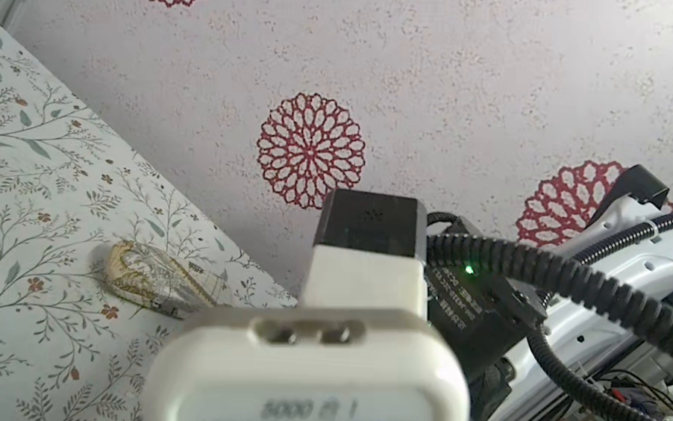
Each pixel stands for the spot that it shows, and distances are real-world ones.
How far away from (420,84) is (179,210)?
1.272 feet

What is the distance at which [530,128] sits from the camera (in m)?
0.708

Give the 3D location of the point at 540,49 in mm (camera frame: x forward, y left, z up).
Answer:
(673, -271, 206)

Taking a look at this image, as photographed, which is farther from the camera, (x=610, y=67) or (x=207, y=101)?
(x=207, y=101)

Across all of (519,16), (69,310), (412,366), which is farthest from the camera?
(519,16)

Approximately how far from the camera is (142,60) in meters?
0.764

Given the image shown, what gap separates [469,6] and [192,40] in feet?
1.348

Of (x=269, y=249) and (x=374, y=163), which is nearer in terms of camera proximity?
(x=374, y=163)

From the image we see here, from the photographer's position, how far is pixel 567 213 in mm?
739

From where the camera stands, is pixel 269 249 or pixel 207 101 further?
pixel 269 249

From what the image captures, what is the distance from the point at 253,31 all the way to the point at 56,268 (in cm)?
41.0

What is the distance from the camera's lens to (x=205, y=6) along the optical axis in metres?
0.723

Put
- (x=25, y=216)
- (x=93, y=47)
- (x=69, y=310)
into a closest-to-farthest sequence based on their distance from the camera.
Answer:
(x=69, y=310)
(x=25, y=216)
(x=93, y=47)

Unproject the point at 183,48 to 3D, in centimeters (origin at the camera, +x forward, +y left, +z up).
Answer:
(74.8, 24.2, 23.9)

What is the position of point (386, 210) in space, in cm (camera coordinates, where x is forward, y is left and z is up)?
(14.5, -1.3, 0.1)

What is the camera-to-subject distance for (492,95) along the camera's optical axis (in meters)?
0.702

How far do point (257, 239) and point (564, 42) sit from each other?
526mm

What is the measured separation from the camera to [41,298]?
47.1cm

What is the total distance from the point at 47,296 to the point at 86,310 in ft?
0.125

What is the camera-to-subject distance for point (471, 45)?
68.5 cm

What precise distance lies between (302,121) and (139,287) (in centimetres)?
34.1

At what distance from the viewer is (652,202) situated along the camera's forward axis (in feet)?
1.282

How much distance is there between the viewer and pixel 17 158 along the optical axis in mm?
564
